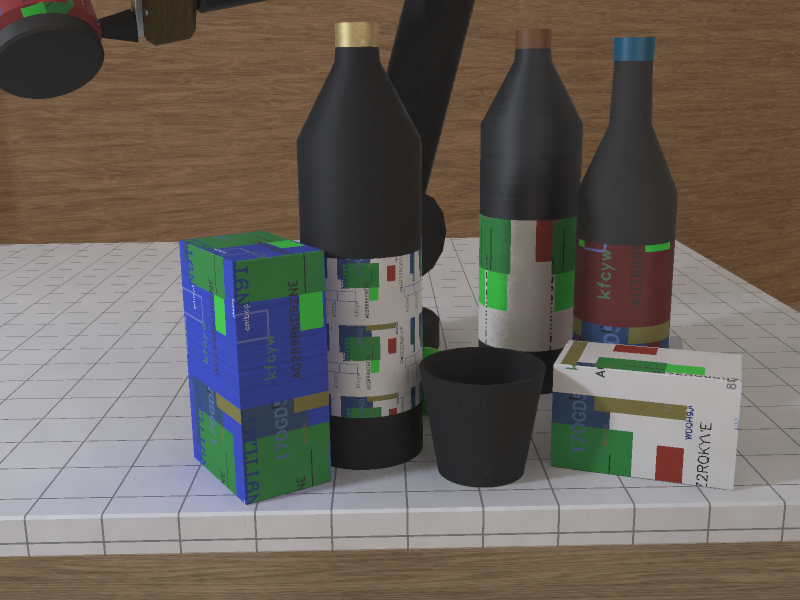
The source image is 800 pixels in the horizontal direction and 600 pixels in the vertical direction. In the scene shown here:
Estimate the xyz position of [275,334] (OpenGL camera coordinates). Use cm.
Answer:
(-8.1, -2.2, -60.4)

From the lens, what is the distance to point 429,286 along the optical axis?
1.226 metres

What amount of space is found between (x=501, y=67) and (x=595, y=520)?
3287 millimetres

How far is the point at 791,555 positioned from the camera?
7.658 ft

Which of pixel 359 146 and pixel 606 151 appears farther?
pixel 606 151

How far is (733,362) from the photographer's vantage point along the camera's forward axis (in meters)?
0.650

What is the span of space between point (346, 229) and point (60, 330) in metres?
0.541

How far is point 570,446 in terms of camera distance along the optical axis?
663mm

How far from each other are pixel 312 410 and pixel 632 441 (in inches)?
8.77

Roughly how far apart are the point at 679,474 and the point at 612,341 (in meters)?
0.120

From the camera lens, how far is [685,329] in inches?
39.95

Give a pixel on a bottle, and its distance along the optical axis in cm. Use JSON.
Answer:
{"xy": [529, 207], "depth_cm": 77.9}

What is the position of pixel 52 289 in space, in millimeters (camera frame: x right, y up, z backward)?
(-461, 14, -1233)

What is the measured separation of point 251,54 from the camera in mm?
3244

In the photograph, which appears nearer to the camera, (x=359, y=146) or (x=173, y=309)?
(x=359, y=146)

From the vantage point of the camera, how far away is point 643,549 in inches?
93.35

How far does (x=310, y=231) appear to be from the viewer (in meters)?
0.644

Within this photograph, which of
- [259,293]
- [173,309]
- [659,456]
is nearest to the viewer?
[259,293]
